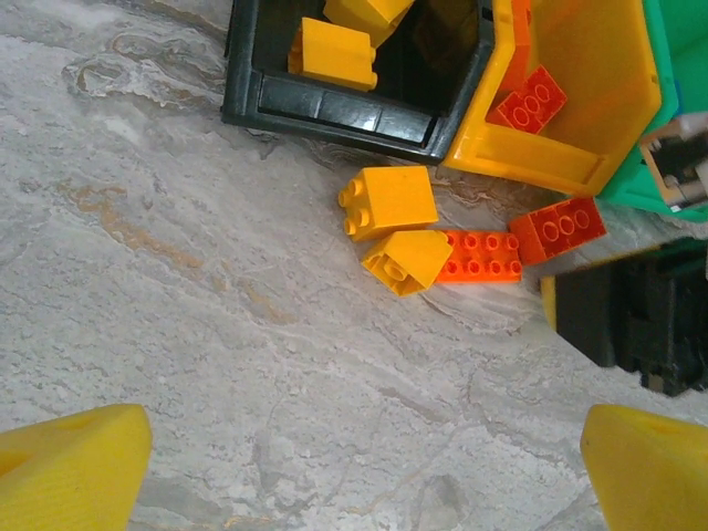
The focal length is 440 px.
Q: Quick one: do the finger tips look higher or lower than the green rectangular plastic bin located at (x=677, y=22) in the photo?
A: The finger tips are lower in the photo.
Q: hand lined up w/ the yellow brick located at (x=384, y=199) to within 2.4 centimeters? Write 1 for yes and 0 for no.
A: 1
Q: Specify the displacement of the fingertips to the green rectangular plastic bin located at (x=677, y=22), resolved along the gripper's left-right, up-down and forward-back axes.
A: Head 25.5 centimeters to the right, 10.0 centimeters up and 33.7 centimeters forward.
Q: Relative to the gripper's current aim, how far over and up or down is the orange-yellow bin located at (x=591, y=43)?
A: Roughly 15.4 centimeters to the right and 8.2 centimeters up.
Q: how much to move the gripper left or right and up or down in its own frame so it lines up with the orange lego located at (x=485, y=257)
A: In gripper coordinates, pointing the fingers straight at the orange lego located at (x=485, y=257) calls for a shift of 7.4 centimeters to the right and 3.9 centimeters down.
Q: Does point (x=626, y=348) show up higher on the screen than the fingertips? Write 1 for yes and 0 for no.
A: 1.
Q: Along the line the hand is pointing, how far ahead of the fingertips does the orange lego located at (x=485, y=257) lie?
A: It's 17.6 centimeters.
